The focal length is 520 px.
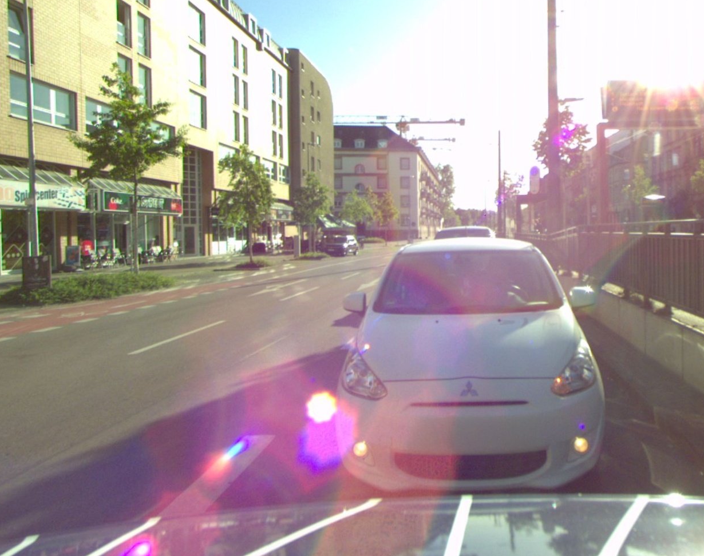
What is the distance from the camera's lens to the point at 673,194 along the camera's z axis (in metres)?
60.6

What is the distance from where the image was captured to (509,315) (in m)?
4.45

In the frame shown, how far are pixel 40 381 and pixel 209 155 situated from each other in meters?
32.4

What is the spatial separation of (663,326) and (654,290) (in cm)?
44

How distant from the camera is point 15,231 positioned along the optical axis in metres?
24.5

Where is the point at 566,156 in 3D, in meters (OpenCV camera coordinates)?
(7.09, -3.97, 15.74)

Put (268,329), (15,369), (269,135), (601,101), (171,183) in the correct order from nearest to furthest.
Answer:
(601,101)
(15,369)
(268,329)
(171,183)
(269,135)

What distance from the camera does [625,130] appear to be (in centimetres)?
762

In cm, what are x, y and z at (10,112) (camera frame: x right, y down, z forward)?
(-1244, -638, 2273)

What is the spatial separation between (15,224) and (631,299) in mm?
25117

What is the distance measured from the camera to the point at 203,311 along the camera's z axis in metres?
13.5

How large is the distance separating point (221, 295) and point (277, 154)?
113ft

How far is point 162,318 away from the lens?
12832mm

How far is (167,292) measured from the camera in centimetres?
1927

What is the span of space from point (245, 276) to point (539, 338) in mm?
22296

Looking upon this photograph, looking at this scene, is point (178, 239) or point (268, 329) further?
point (178, 239)

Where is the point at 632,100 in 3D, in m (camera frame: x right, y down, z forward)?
(4.55, -2.87, 7.48)

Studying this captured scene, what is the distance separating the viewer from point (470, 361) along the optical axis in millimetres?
3128

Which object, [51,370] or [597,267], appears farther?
[51,370]

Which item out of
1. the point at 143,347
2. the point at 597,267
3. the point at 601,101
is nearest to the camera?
the point at 597,267

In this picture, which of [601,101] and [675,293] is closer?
[675,293]

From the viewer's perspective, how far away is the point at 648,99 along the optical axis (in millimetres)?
7382

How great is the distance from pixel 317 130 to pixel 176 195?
2812 cm
